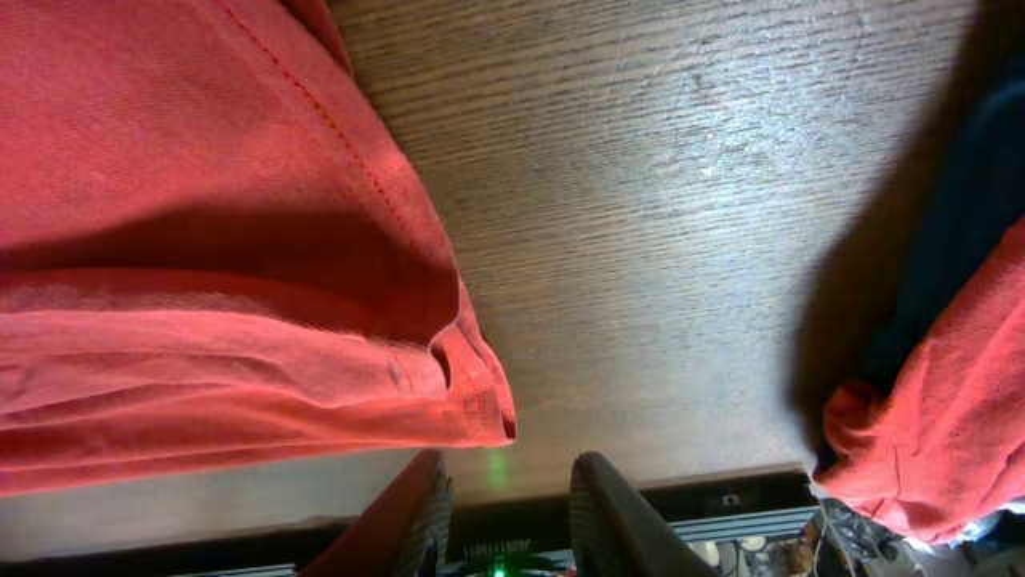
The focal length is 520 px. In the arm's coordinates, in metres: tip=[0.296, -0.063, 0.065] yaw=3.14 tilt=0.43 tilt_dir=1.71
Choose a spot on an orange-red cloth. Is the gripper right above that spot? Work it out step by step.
Orange-red cloth: at (241, 322)
Where the gripper would land: (490, 206)
Offset right in the image ~ -0.074 m
Offset up in the image ~ -0.026 m
Image right, in the arm's axes = (cos(yaw), sin(yaw)) = (cos(3.14), sin(3.14)) = (-1.000, 0.002)
Image up, in the arm's axes = (-sin(yaw), cos(yaw)) = (-0.002, -1.000)
Move = offset right * image right + offset up * image up = -0.074 * (-1.000, 0.002) + (-0.026) * (-0.002, -1.000) = (0.074, 0.026) m
Goal = tip + move = (0.296, -0.063) + (0.074, 0.026) = (0.370, -0.037) m
Length of the move = sqrt(0.074**2 + 0.026**2) = 0.078 m
Lined up (within 0.02 m)? 0.078 >= 0.02, so no
